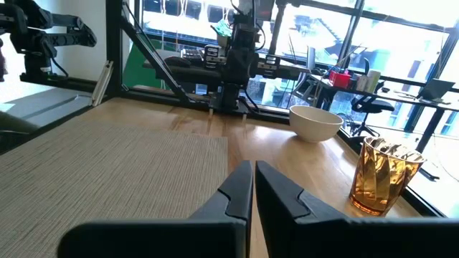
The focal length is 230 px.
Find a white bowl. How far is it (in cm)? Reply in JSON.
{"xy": [316, 124], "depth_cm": 61.8}
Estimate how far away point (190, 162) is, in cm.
45.5
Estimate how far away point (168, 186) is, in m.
0.372
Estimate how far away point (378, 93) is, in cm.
244.1
